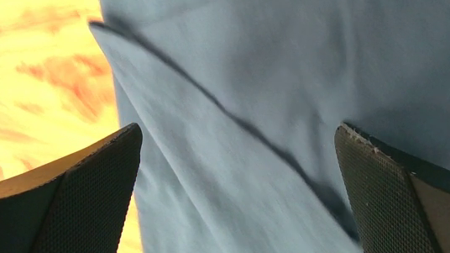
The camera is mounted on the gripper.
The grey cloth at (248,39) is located 5 centimetres from the end effector's fingertips.
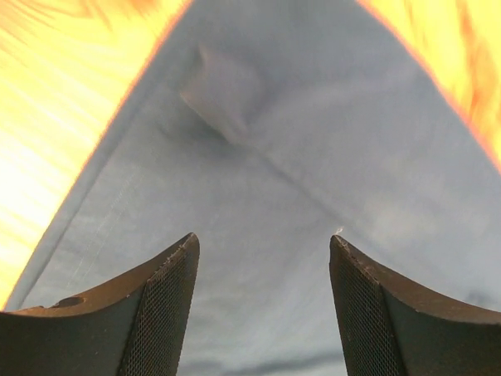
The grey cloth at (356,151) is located 13 centimetres from the end effector's fingertips.
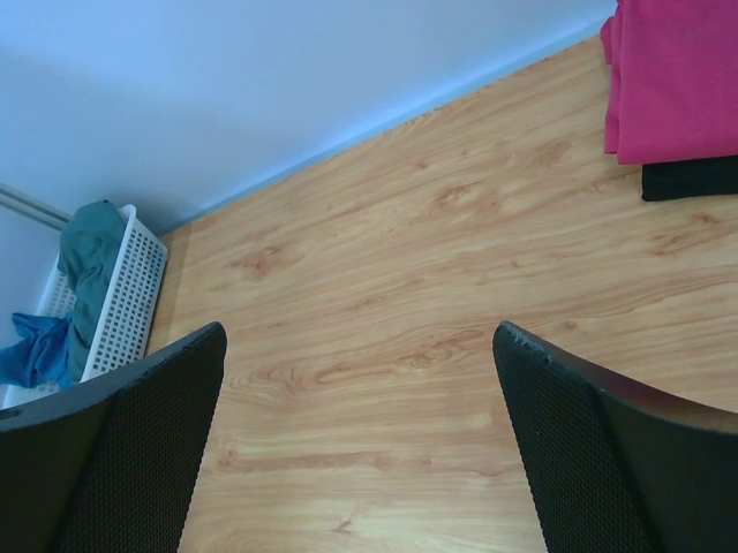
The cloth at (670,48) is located 38 centimetres from the end effector's fingertips.
